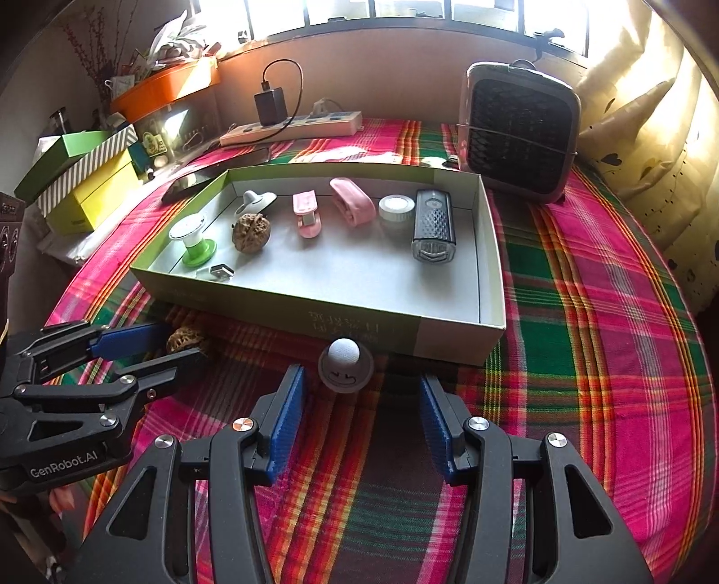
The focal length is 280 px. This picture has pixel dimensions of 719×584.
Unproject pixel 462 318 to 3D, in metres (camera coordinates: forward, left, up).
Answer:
(0.149, -0.059, -0.010)

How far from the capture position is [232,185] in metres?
0.252

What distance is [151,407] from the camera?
0.412 ft

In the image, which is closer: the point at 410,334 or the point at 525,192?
the point at 410,334

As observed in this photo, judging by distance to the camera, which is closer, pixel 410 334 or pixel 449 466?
pixel 449 466

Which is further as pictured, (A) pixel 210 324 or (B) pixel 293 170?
(B) pixel 293 170

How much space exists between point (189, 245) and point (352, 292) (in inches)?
5.36

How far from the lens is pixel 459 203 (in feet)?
0.698

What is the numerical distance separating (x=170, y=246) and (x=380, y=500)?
233 mm

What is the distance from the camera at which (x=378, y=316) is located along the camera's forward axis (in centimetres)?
11.6

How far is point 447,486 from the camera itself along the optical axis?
0.097 m

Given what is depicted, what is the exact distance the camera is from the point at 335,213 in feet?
0.730

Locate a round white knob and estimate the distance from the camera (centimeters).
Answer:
[345, 365], 10.9 centimeters

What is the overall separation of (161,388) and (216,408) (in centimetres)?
3.7

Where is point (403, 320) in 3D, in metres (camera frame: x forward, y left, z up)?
(0.113, -0.019, -0.008)

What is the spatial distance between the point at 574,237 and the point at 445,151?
20.4 centimetres

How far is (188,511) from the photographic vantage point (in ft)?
0.161

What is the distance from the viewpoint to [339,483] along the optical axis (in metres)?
0.103
